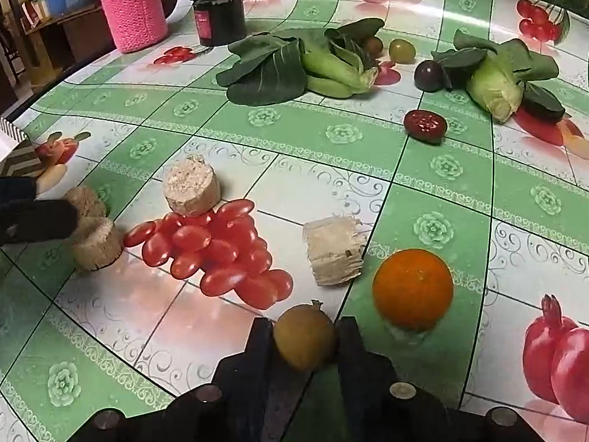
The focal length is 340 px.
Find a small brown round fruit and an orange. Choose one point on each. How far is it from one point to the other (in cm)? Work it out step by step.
Small brown round fruit: at (303, 330), depth ≈ 10.9 cm
Orange: at (414, 283), depth ≈ 11.6 cm
Gap across the image ≈ 4.2 cm
Depth gap = 11.6 - 10.9 = 0.7 cm
Straight-line distance = sqrt(gap across the image^2 + depth gap^2) = sqrt(4.2^2 + 0.7^2) = 4.3 cm
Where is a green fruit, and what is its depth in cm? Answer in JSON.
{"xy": [402, 50], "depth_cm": 26.8}
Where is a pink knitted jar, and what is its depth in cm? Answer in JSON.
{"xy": [134, 10], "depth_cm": 31.7}
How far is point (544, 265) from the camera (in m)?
0.142
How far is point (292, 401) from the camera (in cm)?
11.5
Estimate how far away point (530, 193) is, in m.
0.172
